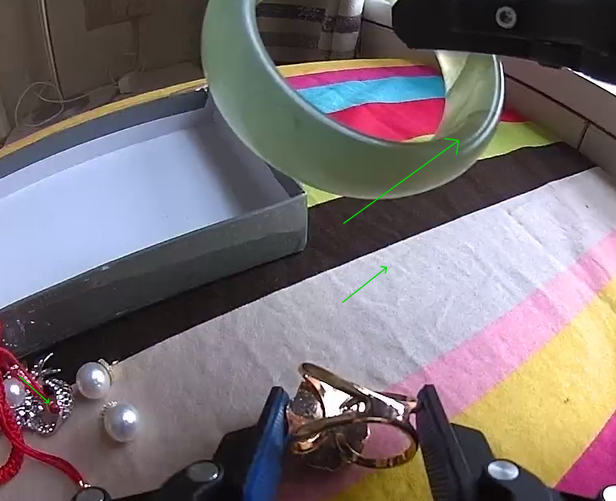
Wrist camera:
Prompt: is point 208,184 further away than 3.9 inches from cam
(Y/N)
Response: Y

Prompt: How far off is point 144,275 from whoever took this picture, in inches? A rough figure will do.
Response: 6 inches

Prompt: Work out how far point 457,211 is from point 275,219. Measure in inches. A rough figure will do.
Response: 4 inches

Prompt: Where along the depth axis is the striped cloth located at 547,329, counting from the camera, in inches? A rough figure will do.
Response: 6 inches

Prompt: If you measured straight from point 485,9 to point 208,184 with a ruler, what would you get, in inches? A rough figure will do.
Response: 7 inches

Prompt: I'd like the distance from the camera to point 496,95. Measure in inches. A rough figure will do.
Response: 3 inches

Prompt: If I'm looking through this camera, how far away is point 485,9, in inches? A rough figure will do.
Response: 3 inches

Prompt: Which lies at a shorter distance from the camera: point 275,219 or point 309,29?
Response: point 275,219

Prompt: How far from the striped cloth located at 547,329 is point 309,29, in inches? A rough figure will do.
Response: 29 inches

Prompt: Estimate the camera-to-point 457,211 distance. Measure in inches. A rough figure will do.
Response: 8 inches

